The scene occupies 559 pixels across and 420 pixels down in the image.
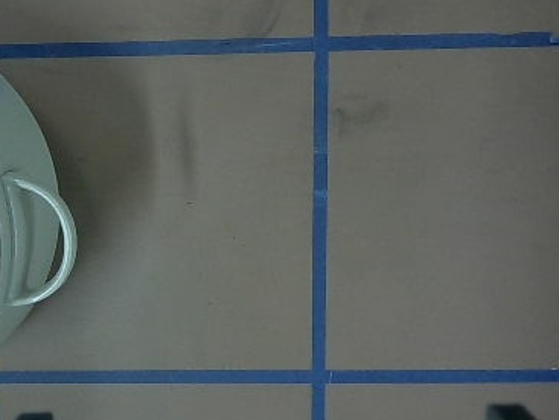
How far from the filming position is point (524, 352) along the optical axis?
0.528 metres

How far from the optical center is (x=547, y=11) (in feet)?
1.572

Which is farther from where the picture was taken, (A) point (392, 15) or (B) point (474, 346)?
(B) point (474, 346)

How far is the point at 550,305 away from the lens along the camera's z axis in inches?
20.55

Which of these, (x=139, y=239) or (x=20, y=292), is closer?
(x=20, y=292)

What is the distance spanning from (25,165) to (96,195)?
0.093 meters

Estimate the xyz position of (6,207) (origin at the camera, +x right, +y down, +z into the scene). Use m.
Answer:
(-0.144, -0.001, 0.363)

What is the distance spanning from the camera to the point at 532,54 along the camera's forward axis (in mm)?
485

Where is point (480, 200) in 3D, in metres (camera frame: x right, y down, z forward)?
(0.139, -0.007, 0.504)

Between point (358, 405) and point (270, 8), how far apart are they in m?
0.292

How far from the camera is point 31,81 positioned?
1.545 ft

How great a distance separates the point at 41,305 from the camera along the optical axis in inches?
19.87

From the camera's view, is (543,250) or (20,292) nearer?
(20,292)

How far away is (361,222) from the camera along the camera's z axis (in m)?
0.503

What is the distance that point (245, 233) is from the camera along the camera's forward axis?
1.643ft

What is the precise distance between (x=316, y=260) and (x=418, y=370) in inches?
4.33

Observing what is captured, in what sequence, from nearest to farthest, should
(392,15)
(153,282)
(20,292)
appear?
1. (20,292)
2. (392,15)
3. (153,282)

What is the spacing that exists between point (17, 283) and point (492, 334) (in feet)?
1.086

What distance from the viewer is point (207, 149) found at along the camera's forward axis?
48.7 centimetres

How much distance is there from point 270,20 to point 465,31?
5.17 inches

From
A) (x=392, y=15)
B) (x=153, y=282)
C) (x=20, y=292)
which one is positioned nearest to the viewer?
(x=20, y=292)

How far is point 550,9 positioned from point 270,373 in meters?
0.318

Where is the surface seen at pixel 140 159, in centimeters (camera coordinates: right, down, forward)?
(-9.7, -3.6, 48.6)
